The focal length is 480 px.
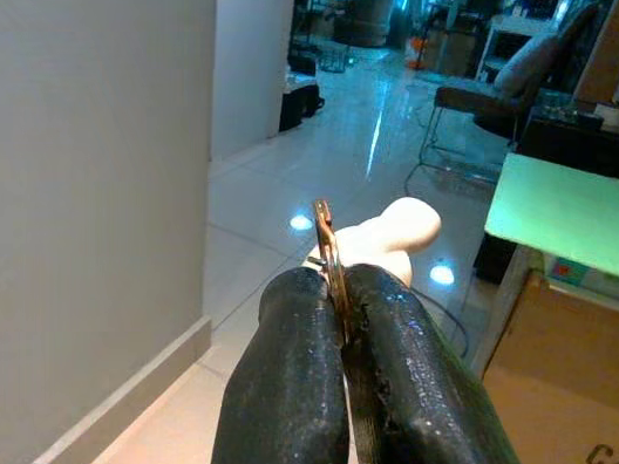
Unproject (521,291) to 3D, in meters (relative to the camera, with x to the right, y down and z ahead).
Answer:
(0.292, 0.082, 0.657)

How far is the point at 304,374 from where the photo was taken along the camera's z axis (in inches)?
2.41

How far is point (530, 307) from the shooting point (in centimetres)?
62.9

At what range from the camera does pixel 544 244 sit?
0.561 m

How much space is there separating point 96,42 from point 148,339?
1.729 ft

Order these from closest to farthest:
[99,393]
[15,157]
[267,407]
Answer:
[267,407], [15,157], [99,393]

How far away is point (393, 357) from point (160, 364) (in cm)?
92.6

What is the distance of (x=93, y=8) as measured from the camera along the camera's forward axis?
0.539m

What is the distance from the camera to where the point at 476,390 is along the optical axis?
62 millimetres

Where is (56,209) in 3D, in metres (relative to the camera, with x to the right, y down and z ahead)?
(-0.318, -0.028, 0.585)

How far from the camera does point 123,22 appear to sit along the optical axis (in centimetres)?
58.3

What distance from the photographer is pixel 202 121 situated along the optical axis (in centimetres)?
80.0

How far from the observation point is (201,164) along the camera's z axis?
835 millimetres

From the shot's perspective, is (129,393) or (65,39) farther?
(129,393)

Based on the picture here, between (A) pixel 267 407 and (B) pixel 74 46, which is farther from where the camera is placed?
(B) pixel 74 46

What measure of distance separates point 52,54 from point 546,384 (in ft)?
2.433

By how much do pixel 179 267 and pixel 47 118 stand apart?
1.325 feet

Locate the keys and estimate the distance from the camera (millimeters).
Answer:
(328,243), 100 millimeters
